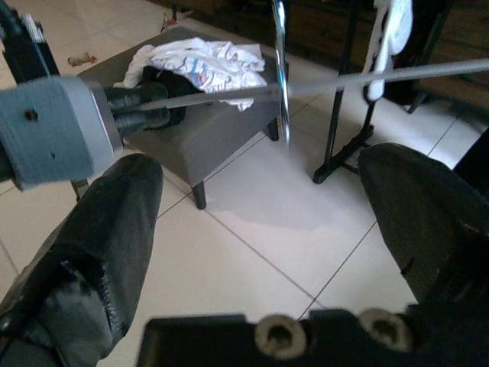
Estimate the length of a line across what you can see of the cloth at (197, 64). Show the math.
Real size ≈ 38.7 cm
Edges: (132, 60), (263, 69)
Size in pixels = √((263 - 132)² + (69 - 60)²) = 131 px
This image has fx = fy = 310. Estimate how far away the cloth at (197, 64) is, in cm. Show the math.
Distance from the camera = focal length × real size / size in pixels = 310 × 38.7 / 131 = 91.6 cm
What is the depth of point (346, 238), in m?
1.00
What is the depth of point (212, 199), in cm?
115.6
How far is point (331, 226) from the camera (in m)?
1.03
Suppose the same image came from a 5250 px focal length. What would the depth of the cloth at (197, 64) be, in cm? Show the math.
Distance from the camera = focal length × real size / size in pixels = 5250 × 38.7 / 131 = 1551.0 cm
